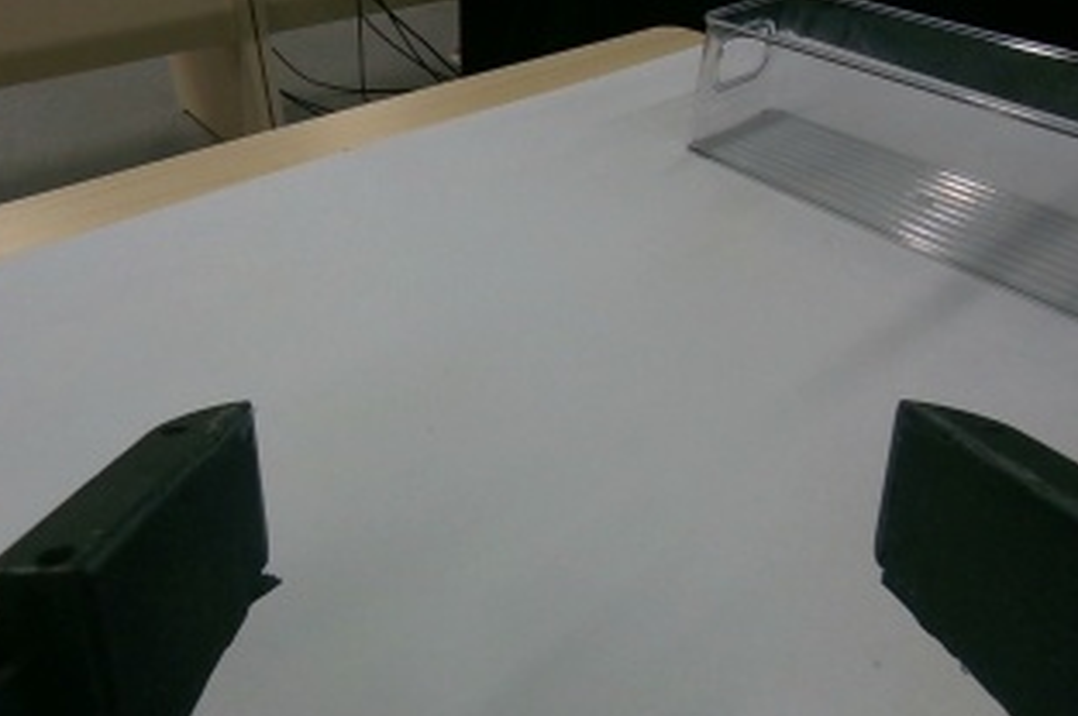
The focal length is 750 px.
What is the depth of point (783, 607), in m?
0.22
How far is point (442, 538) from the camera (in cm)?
22.8
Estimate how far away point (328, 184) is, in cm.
39.7
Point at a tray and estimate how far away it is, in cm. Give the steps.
Location: (1038, 160)
Edges: (945, 259), (1000, 35)
Apparent size = sqrt((1000 - 945)^2 + (259 - 35)^2) = 231 px
Real size: about 10.7 cm
Distance from the camera = focal length * real size / apparent size = 750 * 10.7 / 231 = 34.7 cm
